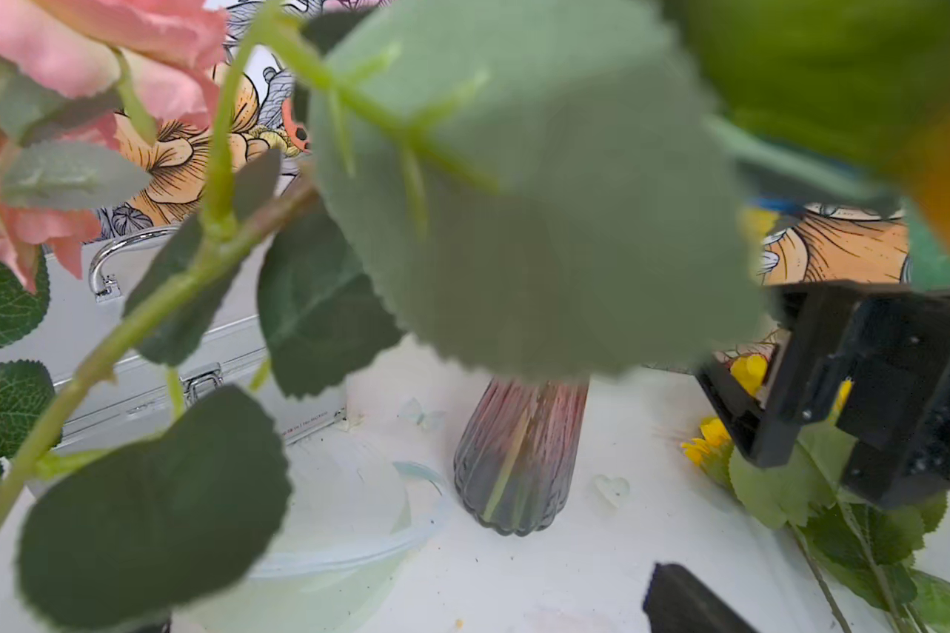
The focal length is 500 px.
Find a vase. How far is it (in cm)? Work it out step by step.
Location: (513, 463)
Endpoints: (460, 442), (574, 463)
Size in pixels = √((574 - 460)² + (463 - 442)²) = 116 px
Physical size ≈ 9.4 cm
Distance = focal length · physical size / size in pixels = 500 · 9.4 / 116 = 40.5 cm
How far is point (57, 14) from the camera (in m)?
0.08
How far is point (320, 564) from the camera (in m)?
0.41
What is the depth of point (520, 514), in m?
0.41
